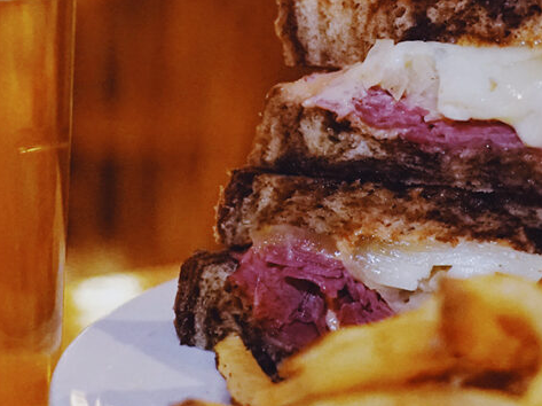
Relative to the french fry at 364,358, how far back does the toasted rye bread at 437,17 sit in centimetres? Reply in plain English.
About 6.4 centimeters further away.
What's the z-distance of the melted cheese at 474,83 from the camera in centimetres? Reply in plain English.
Close to 31.8 centimeters.
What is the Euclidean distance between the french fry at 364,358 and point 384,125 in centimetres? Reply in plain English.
About 7.5 centimeters, straight-line.
